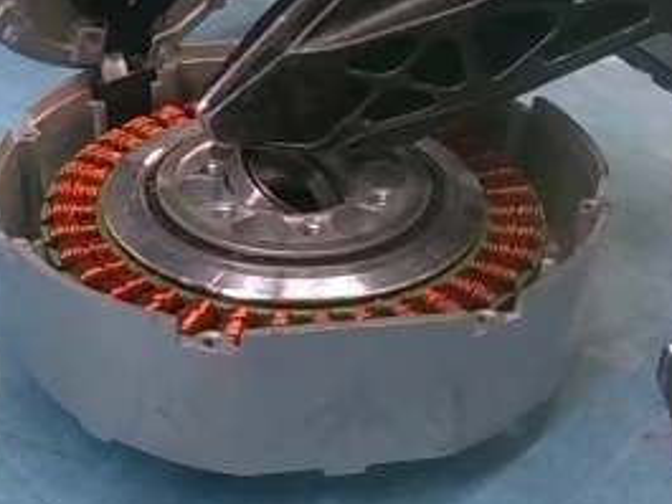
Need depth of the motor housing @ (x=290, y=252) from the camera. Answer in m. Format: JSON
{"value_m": 0.143}
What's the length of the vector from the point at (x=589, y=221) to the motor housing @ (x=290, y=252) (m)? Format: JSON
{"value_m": 0.044}
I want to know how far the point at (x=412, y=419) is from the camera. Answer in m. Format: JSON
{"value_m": 0.130}
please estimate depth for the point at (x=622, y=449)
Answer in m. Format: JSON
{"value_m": 0.156}
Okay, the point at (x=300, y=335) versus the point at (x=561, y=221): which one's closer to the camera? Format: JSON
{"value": "point at (x=300, y=335)"}
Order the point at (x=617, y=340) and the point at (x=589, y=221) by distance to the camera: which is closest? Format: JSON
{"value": "point at (x=589, y=221)"}
